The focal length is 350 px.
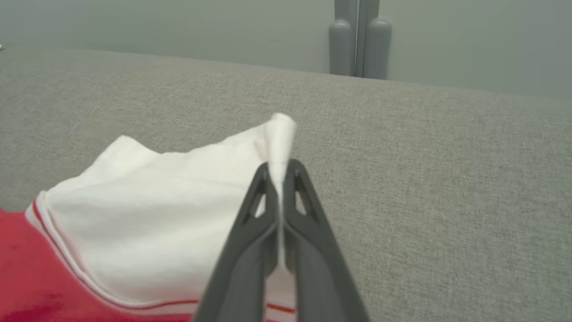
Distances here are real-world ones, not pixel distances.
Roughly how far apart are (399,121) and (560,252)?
0.12 m

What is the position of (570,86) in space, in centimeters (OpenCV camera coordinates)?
(40.0, -10.5, 49.5)

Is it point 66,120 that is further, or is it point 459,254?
point 66,120

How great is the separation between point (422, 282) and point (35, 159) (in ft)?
0.97

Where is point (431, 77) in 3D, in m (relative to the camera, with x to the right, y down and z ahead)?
(0.231, -0.133, 0.560)

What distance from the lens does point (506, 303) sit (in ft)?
0.60

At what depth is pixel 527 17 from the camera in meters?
0.45

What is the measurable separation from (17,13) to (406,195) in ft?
2.94

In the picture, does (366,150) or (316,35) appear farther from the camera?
(316,35)

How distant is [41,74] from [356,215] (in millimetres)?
367

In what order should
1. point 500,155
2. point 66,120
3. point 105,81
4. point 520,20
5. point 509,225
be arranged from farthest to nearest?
point 520,20
point 105,81
point 66,120
point 500,155
point 509,225

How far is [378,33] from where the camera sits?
529 mm

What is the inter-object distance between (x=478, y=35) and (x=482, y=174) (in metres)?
0.34

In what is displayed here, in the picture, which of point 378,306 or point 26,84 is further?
point 26,84

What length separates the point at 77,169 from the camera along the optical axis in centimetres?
26.1

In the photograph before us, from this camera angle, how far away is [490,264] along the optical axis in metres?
0.20

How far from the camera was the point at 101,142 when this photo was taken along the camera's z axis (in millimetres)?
276

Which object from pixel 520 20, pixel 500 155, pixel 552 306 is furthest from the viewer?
pixel 520 20

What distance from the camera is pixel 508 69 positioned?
0.51 meters

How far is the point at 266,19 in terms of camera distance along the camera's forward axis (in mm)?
562

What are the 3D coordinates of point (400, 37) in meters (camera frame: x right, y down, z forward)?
(0.171, -0.185, 0.522)

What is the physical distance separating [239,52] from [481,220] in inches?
20.65

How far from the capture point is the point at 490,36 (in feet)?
1.57
